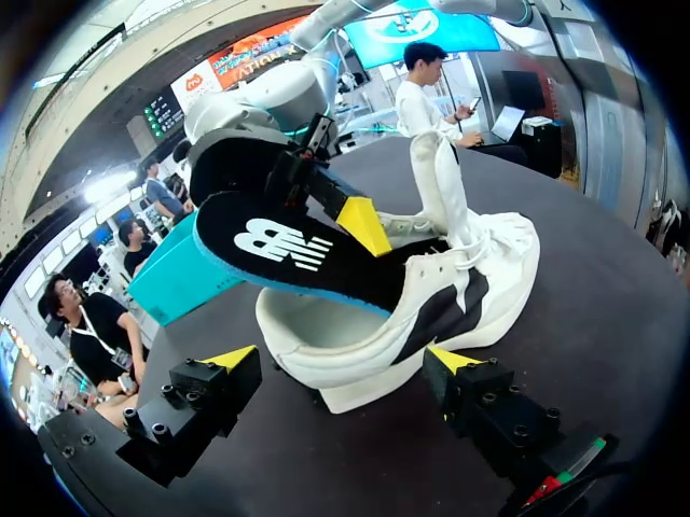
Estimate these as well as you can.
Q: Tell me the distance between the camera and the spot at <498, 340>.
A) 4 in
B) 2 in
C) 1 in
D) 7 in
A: D
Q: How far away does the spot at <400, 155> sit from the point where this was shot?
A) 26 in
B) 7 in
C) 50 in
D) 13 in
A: A
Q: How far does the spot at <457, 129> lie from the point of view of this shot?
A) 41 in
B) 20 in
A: A
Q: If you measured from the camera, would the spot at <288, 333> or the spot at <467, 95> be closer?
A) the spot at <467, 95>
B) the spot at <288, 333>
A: B
